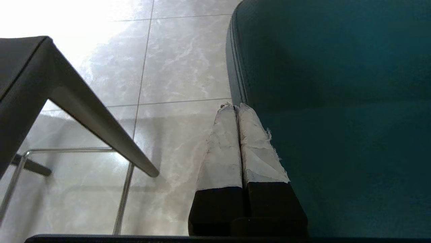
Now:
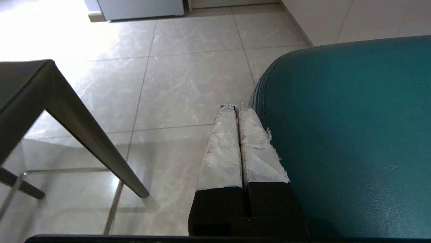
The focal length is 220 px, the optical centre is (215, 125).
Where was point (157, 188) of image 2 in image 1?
[166, 167]
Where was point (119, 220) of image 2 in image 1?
[131, 198]
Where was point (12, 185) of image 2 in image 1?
[17, 165]
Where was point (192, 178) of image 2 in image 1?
[203, 156]
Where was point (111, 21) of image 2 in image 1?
out of view
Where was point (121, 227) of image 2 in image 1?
[133, 206]
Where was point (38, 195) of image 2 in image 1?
[44, 172]
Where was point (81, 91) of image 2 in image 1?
[79, 59]
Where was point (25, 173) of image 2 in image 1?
[28, 152]
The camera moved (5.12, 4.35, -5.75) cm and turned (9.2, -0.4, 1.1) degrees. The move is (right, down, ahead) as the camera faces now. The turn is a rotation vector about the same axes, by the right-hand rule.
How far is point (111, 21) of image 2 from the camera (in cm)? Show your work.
Same point in image 1: out of view, so can't triangulate
Estimated depth ≈ 161.9 cm
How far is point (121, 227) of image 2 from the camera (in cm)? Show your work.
Same point in image 1: (133, 206)
Lens distortion: small
Without the rotation = (133, 206) rotated by (-9.2, 0.4, -1.1) degrees = (130, 250)
Parallax in y = 250 - 227 = 23 px
Pixels from centre = 250 - 125 = 125 px
Depth = (focal length * move down - pixels from centre * move ahead) / parallax = (220 * 4.35 - 125 * (-5.75)) / 23 = (957 - (-718.75)) / 23 = 1675.75 / 23 = 72.9 cm
